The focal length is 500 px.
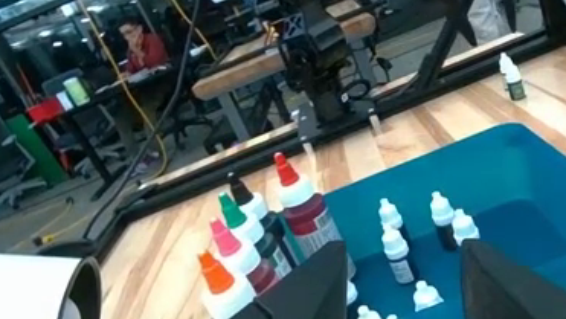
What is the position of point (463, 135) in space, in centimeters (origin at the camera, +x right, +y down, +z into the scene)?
(21.7, -3.0, 57.3)

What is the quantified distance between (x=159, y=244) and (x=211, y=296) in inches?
13.88

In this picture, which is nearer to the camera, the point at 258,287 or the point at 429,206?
the point at 258,287

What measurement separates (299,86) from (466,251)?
0.661 meters

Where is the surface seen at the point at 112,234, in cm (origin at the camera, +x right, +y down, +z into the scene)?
(-24.3, 10.9, 75.7)

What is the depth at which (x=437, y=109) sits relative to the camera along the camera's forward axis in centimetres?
69.1

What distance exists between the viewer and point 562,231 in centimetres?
34.3

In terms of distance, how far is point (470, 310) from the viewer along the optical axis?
0.296ft

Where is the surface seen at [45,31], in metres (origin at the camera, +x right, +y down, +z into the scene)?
(-1.604, -0.874, 3.703)

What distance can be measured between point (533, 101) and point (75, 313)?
52.6 centimetres

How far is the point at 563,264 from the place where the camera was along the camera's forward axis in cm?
22.8

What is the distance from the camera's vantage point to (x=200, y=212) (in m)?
0.706

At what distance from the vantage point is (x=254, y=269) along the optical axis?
0.341 m

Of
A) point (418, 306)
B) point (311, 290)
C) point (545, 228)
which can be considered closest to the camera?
point (311, 290)

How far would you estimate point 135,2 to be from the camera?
3.610 meters

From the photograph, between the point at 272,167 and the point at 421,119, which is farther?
the point at 272,167

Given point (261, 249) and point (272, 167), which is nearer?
point (261, 249)

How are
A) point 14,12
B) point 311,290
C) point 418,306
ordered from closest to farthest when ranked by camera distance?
point 311,290 → point 418,306 → point 14,12

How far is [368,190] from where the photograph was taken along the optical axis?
41.3 centimetres

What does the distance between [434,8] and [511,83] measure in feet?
0.511

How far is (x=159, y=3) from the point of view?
360.9 cm

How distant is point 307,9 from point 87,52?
133.11 inches

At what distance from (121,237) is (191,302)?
0.973 ft
